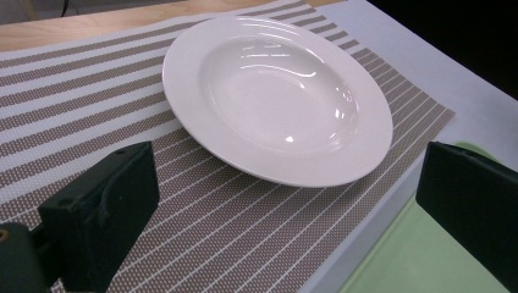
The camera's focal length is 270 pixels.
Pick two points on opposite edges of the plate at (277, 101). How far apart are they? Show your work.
Physical size ≈ 20.0 cm
Opposite edges: (169, 47), (384, 154)
Size in pixels = √((384 − 169)² + (154 − 47)²) = 240 px
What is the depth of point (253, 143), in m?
0.210
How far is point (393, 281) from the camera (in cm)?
18.7
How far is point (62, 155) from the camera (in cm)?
18.4
